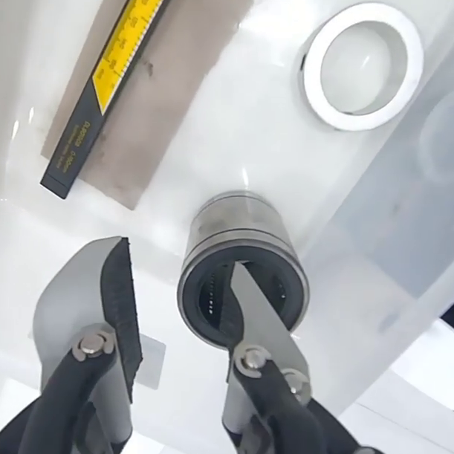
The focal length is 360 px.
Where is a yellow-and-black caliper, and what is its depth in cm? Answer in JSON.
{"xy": [138, 27], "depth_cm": 15.4}
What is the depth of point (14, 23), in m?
0.166
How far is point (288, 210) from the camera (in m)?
0.192
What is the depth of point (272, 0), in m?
0.150
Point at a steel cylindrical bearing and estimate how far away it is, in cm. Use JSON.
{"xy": [246, 250], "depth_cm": 12.7}
